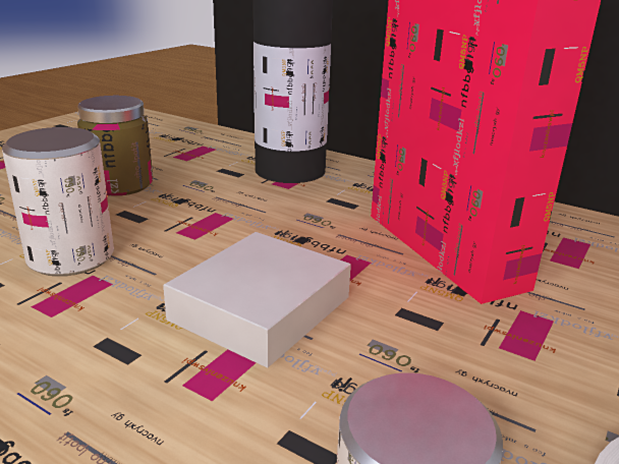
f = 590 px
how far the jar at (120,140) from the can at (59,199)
About 17.3 centimeters.
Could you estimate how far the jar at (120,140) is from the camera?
About 62.4 centimeters.
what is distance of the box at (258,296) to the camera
About 42.1 centimeters.
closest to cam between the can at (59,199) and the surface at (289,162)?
The can at (59,199).
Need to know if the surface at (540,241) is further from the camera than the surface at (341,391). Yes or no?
Yes.
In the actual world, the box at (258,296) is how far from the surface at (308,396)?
About 8.1 centimeters.
